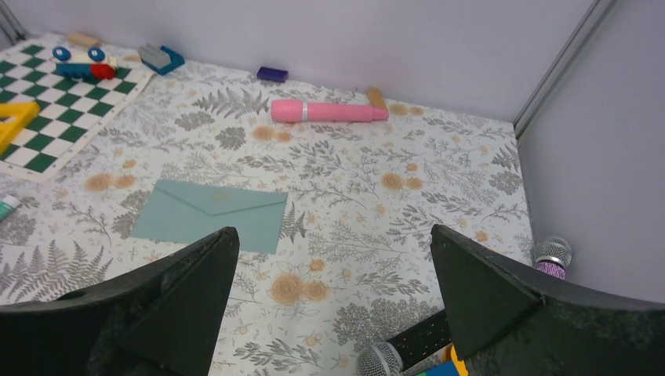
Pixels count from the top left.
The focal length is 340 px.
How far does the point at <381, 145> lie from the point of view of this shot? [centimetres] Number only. 66.2
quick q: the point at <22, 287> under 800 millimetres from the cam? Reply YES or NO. YES.
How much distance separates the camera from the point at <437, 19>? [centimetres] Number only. 60.9
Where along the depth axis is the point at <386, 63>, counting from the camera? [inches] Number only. 27.4
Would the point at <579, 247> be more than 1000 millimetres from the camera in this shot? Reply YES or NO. NO.
